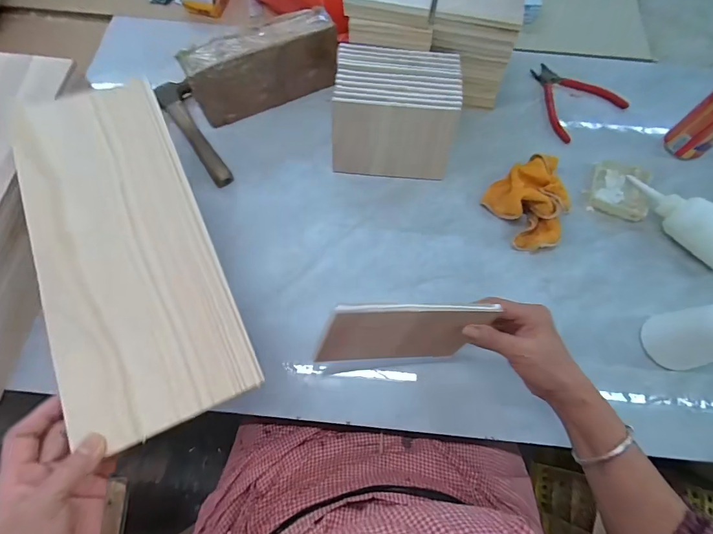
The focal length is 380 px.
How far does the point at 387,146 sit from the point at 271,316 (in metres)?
0.262

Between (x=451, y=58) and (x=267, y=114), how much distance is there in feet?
0.882

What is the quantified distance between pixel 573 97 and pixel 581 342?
389 millimetres

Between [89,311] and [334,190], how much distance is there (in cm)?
31.6

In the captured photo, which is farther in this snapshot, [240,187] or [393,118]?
[240,187]

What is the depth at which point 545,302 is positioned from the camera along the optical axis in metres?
0.480

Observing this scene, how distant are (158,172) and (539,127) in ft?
1.742

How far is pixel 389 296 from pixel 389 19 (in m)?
0.344

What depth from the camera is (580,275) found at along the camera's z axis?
0.488 meters

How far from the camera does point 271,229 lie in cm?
50.6

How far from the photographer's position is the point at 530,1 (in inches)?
24.59

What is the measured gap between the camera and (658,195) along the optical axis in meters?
0.494

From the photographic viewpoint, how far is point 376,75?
1.588 ft

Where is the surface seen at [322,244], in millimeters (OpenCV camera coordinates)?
(-44, -29, 503)

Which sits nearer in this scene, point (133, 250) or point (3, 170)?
point (133, 250)

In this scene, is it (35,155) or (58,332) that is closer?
(58,332)

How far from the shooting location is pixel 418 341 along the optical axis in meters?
0.364

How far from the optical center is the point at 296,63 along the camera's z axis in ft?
1.749

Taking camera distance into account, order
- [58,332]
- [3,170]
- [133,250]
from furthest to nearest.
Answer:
[3,170], [133,250], [58,332]

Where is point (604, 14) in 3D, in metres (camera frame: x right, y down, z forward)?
(0.416, -0.424, 0.644)

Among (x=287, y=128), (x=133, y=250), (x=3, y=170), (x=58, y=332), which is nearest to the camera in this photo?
(x=58, y=332)

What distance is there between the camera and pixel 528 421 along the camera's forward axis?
419 mm

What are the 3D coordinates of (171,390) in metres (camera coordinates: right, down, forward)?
(-0.160, 0.106, 0.331)
